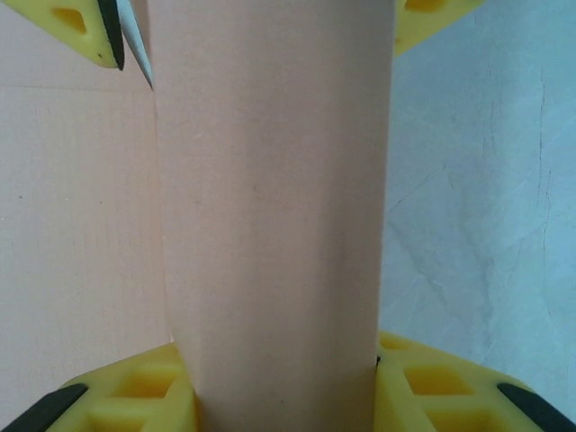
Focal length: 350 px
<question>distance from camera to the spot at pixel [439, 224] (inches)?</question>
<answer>About 7.2 inches.</answer>
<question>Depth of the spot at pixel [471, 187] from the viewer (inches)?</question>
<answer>I'd say 7.2 inches.</answer>
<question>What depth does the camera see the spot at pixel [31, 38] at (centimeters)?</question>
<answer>13.0 centimeters from the camera.</answer>
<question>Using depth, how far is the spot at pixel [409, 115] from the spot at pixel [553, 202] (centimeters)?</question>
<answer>Somewhere around 10.5 centimeters.</answer>
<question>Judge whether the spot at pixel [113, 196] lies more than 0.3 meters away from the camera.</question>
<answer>no</answer>
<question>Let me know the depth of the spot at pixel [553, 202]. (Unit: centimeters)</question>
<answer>It's roughly 19.8 centimeters from the lens.</answer>
